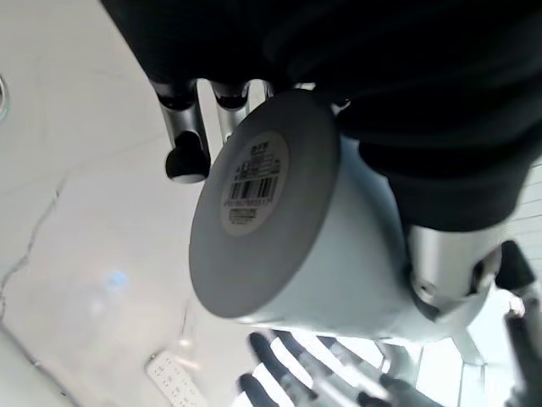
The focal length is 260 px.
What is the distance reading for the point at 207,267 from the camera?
0.094m

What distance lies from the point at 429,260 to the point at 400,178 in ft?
0.097

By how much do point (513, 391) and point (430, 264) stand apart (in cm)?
12.5

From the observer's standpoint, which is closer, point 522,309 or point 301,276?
point 301,276

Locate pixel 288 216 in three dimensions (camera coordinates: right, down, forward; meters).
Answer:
(0.003, 0.000, 0.075)

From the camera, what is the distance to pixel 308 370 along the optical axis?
0.162 m

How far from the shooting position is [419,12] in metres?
0.042

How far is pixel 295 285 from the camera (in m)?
0.070

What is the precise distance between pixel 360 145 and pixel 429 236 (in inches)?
1.17

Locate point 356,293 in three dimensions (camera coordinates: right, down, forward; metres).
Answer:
(0.025, 0.024, 0.082)

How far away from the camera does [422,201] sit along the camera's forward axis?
63mm

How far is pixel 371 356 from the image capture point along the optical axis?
0.516 feet

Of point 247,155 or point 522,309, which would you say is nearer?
point 247,155

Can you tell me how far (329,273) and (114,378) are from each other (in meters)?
0.760

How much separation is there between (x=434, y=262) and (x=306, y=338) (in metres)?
0.111

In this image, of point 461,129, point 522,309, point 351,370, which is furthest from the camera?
point 351,370

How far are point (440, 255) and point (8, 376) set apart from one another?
0.514 m

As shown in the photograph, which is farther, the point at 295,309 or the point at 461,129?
the point at 295,309

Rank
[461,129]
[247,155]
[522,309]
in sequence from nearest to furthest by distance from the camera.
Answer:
[461,129]
[247,155]
[522,309]

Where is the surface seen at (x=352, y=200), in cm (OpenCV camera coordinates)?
(2.0, -0.5, 7.1)

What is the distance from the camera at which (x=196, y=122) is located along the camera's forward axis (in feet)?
0.426

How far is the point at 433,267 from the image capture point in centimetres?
7.6

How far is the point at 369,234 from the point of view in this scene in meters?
0.077
